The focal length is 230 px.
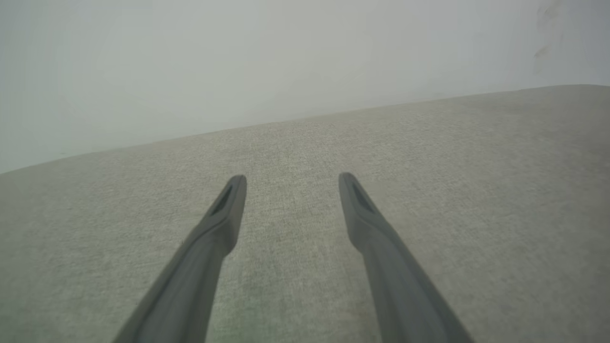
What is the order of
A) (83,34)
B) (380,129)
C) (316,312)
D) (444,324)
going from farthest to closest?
1. (83,34)
2. (380,129)
3. (316,312)
4. (444,324)

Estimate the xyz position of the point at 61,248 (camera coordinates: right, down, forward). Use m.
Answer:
(-0.171, 0.060, 0.152)

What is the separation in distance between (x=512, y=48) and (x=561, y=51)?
0.560 feet

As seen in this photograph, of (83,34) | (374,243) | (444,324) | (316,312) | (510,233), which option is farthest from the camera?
(83,34)

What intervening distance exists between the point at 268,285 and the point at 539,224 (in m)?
0.167

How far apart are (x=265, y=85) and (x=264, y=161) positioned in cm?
28.5

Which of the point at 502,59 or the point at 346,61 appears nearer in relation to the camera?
the point at 346,61

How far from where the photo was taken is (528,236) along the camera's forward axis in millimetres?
131

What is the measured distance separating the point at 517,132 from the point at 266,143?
0.266 metres

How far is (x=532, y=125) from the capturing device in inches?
9.66

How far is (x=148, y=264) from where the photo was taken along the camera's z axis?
137mm

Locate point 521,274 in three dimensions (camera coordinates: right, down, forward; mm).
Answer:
(111, 57, 114)

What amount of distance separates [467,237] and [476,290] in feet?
0.106

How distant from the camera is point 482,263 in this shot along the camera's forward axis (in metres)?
0.121

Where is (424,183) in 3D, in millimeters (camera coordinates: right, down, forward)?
(92, 15, 178)

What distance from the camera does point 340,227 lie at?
14.9cm

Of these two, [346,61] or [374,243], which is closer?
[374,243]

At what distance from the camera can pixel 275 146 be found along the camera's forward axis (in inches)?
9.93

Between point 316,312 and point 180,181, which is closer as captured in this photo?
point 316,312

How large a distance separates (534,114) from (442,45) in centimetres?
29.2

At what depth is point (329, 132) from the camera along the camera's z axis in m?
0.276

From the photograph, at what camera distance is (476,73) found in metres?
0.536

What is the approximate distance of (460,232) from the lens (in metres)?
0.138
